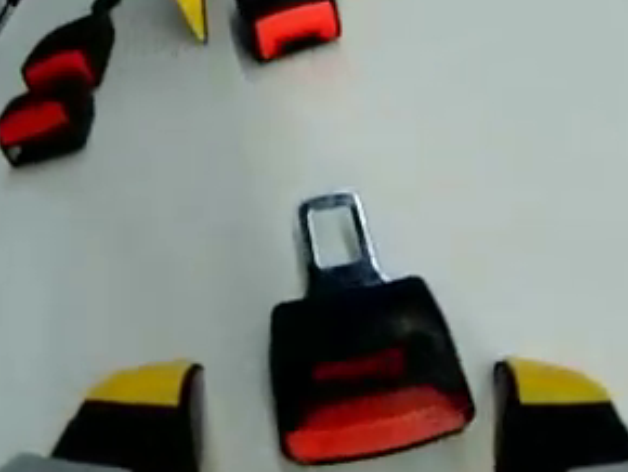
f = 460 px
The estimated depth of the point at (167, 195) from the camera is seven inches.
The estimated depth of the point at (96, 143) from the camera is eight inches.
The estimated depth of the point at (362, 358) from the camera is four inches.
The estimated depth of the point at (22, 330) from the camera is six inches.
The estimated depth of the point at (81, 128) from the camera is eight inches.
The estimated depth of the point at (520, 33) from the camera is nine inches.
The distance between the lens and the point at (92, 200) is eight inches.
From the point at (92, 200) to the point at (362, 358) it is six inches.
